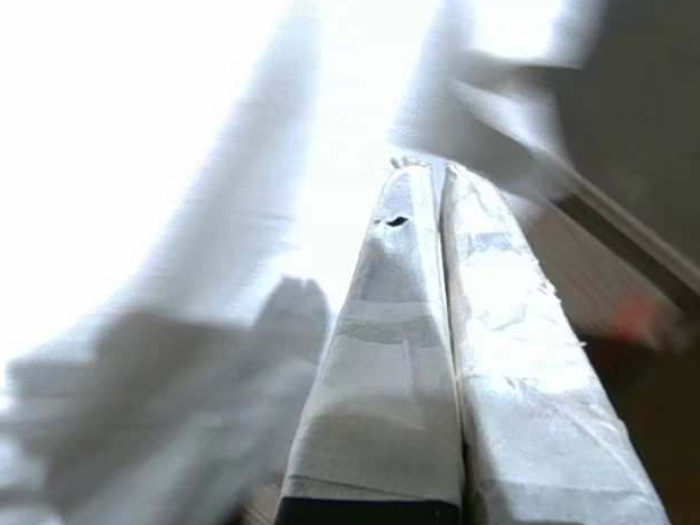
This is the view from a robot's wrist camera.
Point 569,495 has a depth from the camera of 7.4 cm.
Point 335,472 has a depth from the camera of 7.6 cm.
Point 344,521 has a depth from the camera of 7.2 cm.
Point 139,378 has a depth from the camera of 22.8 cm.
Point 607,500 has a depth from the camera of 7.3 cm.
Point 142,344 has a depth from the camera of 22.2 cm.
